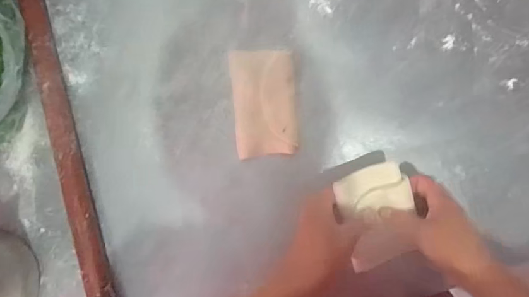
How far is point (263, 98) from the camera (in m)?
0.491
